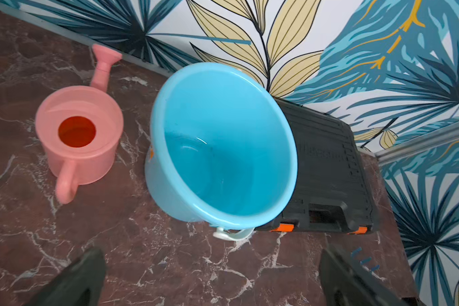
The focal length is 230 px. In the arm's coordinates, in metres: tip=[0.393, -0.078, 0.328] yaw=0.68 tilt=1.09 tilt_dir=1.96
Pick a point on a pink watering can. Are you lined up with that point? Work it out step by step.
Pink watering can: at (80, 135)
Going straight down, the gripper lands at: (107, 267)
Gap right in the image ≈ -0.077 m
Gap up in the image ≈ 0.135 m
Image right, in the arm's axes = (cos(yaw), sin(yaw)) = (cos(0.68), sin(0.68)) = (0.778, 0.629)
Image up, in the arm's axes = (-sin(yaw), cos(yaw)) = (-0.629, 0.778)
Move = gap right × image right + gap up × image up = -0.077 × (0.778, 0.629) + 0.135 × (-0.629, 0.778) = (-0.145, 0.057) m
New position = tip + move = (0.393, -0.078) + (-0.145, 0.057) = (0.248, -0.021) m
Length of the move = √((-0.145)² + 0.057²) = 0.156 m
Lined up (within 0.02 m)? 0.156 ≥ 0.02, so no
